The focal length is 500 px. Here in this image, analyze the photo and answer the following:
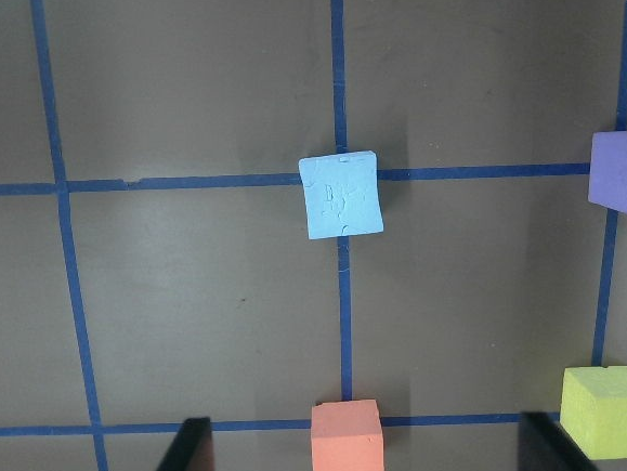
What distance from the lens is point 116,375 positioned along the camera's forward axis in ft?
1.591

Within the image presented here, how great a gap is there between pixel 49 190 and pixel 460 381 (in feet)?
1.364

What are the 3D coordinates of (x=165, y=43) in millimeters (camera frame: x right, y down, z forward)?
(-122, -158, 420)

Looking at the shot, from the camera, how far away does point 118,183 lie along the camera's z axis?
1.462 feet

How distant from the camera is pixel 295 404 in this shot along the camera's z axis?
0.487 meters

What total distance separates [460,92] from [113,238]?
329 mm

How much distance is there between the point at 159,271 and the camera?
0.462 m

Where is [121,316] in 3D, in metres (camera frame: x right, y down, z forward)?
(-0.178, 0.076, 0.472)

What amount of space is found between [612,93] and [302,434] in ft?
1.369

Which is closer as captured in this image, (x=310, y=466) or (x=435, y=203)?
(x=435, y=203)

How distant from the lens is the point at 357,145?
43.4 cm

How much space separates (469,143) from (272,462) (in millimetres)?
360

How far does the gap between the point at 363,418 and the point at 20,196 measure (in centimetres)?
36.3

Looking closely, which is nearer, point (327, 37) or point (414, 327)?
point (327, 37)

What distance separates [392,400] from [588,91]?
1.072ft

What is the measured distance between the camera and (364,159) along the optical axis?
0.376 metres

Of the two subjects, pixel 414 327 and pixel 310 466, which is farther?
pixel 310 466

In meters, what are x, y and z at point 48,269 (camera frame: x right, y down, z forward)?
(-0.242, 0.031, 0.464)

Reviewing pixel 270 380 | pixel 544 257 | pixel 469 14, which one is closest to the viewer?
pixel 469 14

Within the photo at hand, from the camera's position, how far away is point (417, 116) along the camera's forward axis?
16.81 inches

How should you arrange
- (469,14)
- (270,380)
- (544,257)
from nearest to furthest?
1. (469,14)
2. (544,257)
3. (270,380)

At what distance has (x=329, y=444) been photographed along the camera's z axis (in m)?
0.427

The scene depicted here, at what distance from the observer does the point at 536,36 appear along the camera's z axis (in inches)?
16.18
